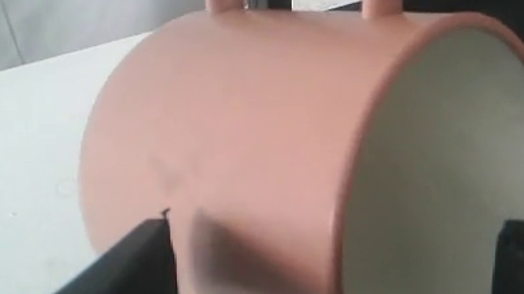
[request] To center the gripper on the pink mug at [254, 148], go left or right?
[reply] Should be left.
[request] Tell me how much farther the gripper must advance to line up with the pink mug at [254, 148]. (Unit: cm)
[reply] 0.8 cm from the fingertips.
